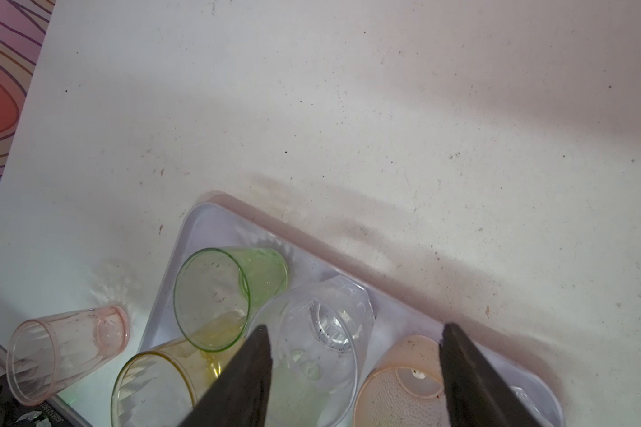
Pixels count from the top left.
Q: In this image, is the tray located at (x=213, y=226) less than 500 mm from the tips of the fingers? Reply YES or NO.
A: YES.
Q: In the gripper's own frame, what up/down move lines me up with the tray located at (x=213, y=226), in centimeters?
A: 11.6 down
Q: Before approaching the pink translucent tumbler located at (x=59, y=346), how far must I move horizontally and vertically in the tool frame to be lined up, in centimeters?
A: 29.6 to the left; 19.7 down
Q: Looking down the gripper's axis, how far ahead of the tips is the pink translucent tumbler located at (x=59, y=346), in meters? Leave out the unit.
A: 0.132
